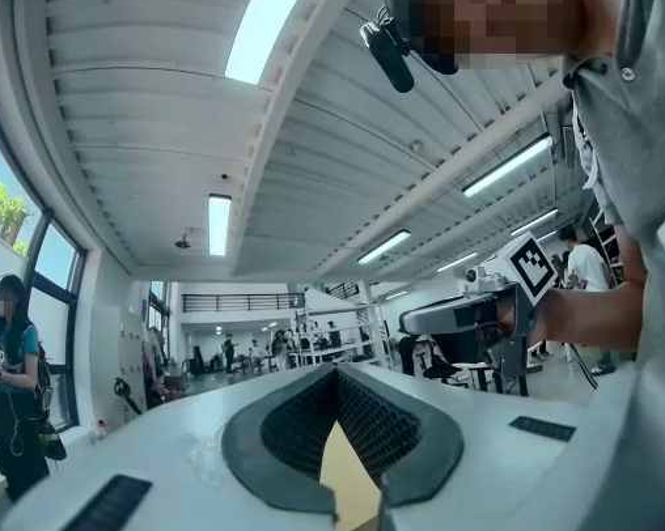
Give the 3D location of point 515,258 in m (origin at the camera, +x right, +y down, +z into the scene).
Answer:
(0.204, -0.008, 0.174)

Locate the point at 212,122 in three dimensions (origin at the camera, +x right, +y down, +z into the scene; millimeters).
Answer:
(-934, -1124, 1199)

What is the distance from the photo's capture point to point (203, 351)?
5756 mm

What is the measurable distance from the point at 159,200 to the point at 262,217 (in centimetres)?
128.0

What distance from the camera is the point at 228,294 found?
5793 mm

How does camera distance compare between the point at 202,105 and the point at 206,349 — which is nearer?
the point at 202,105

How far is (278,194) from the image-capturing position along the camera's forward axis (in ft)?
7.086

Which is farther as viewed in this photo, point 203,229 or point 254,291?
point 254,291

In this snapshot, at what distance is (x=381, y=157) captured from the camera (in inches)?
74.15

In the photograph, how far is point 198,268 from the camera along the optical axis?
10.845 ft

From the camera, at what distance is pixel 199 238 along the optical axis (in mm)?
2610

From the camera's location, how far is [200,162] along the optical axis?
59.24 inches

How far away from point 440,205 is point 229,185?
9.847 ft

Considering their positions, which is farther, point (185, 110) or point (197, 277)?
point (197, 277)

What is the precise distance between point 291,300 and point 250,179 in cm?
493.7

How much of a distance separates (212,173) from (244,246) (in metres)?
1.597

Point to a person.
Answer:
[13, 377]

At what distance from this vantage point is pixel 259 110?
1227mm
